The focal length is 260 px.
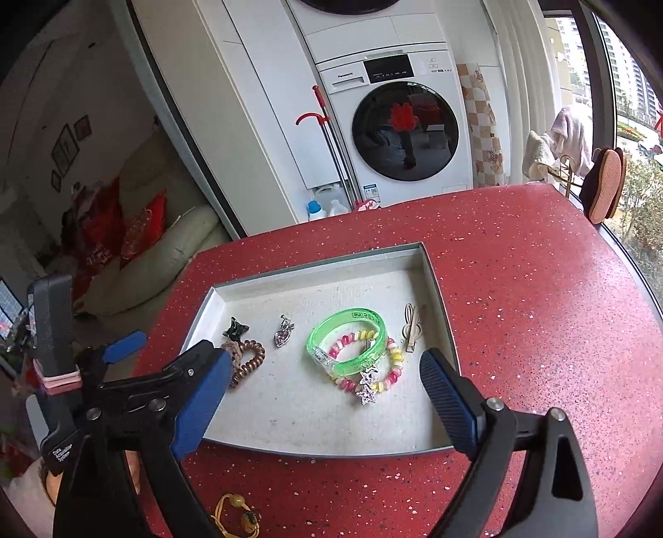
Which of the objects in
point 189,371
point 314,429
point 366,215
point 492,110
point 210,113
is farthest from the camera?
point 492,110

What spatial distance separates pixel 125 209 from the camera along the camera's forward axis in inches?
52.59

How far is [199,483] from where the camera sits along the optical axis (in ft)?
0.578

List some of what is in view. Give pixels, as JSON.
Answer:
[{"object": "pink-yellow bead bracelet", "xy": [397, 365]}]

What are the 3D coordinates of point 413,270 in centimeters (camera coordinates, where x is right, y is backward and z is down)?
(10.5, -28.8, -1.5)

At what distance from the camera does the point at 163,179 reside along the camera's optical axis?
48.54 inches

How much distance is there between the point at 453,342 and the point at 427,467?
10.2cm

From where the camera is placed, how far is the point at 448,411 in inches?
3.07

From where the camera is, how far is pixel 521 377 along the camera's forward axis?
0.159m

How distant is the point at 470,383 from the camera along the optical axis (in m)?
0.079

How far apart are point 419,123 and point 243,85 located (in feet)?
2.506

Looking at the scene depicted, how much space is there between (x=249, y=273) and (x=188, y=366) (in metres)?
0.265

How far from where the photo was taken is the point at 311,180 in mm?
1261

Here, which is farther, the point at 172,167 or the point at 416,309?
the point at 172,167

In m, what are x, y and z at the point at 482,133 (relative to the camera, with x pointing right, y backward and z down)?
(0.784, -0.920, -0.739)

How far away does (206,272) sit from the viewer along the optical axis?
18.58 inches

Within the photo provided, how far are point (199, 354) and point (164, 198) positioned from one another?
1.467 m

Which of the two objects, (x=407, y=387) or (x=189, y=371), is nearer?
(x=189, y=371)
